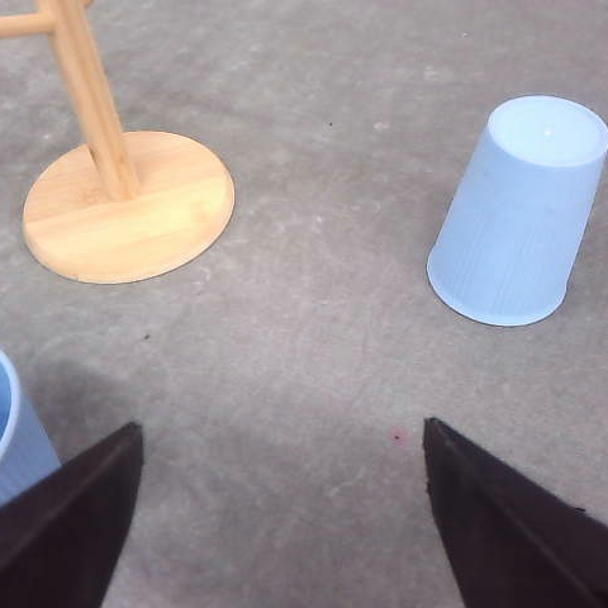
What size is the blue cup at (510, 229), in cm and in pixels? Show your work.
Actual size ~ 12.7 cm
Edge pixels: (482, 322), (550, 98)
Size in pixels = sqrt((550 - 482)**2 + (322 - 98)**2) = 234 px
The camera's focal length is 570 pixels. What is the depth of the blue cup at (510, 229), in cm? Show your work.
Distance from the camera = focal length * actual size / size in pixels = 570 * 12.7 / 234 = 30.9 cm
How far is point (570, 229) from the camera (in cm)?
29.7
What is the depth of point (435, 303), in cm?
35.6
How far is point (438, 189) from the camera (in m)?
0.42
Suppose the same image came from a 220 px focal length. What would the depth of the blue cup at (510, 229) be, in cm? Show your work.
Distance from the camera = focal length * actual size / size in pixels = 220 * 12.7 / 234 = 11.9 cm
